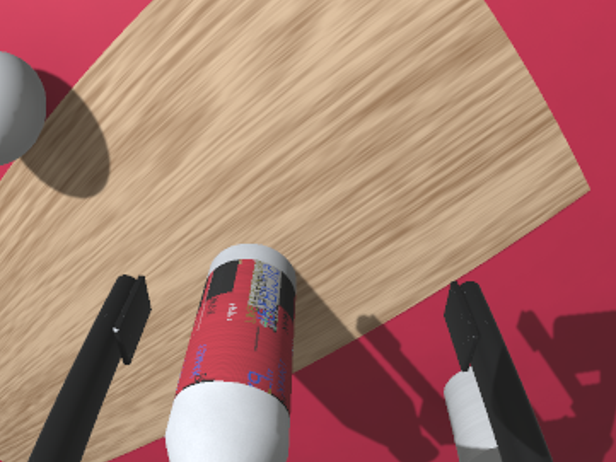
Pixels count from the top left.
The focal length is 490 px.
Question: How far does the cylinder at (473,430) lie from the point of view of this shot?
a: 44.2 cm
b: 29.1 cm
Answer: b

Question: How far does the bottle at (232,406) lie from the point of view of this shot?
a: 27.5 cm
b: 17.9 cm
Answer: b

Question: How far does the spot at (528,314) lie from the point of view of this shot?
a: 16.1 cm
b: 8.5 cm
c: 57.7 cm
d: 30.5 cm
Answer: d

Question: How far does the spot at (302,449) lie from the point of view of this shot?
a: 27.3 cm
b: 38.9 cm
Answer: b

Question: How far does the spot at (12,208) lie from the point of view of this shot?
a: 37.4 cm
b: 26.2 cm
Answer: b

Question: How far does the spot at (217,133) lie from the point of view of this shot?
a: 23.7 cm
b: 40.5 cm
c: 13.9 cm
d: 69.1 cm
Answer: a

